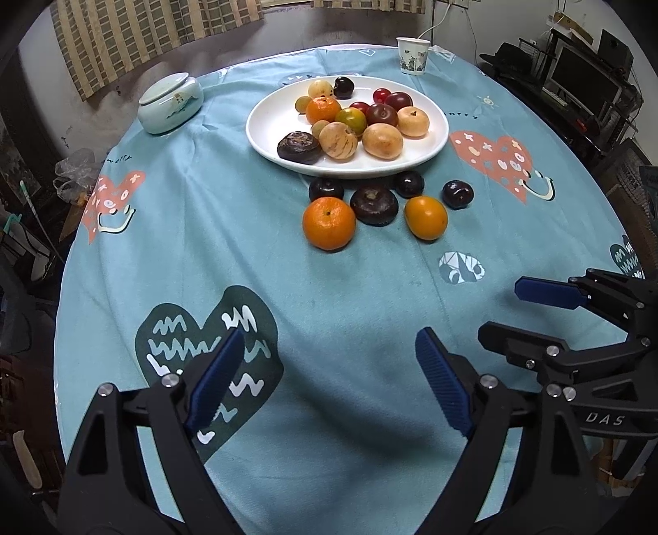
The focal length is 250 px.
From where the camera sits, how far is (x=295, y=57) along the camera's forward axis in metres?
0.463

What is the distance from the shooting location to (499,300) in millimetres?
188

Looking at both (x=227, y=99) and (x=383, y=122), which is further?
(x=227, y=99)

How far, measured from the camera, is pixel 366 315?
0.191m

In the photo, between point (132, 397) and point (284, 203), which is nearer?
point (132, 397)

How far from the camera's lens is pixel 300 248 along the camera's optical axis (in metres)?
0.222

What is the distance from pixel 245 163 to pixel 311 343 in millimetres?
221

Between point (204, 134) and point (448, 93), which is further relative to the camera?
point (448, 93)

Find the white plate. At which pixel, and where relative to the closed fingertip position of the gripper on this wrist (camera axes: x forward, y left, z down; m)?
(272, 136), offset (0.160, 0.073, -0.195)

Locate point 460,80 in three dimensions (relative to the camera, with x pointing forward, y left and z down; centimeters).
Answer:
(39.3, -29.1, -40.0)

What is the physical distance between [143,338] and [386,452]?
0.735 feet

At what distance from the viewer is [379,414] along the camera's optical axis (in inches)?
6.03

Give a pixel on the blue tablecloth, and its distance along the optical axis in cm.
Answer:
(350, 296), 19.9 cm

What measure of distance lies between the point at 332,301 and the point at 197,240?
0.484 ft

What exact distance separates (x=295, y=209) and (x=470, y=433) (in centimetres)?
22.8

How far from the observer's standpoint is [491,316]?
18.2 cm

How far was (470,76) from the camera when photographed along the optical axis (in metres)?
0.400

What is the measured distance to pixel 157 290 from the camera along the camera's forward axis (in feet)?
0.673

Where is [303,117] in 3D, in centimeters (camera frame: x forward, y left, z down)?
(31.5, 3.6, -20.3)
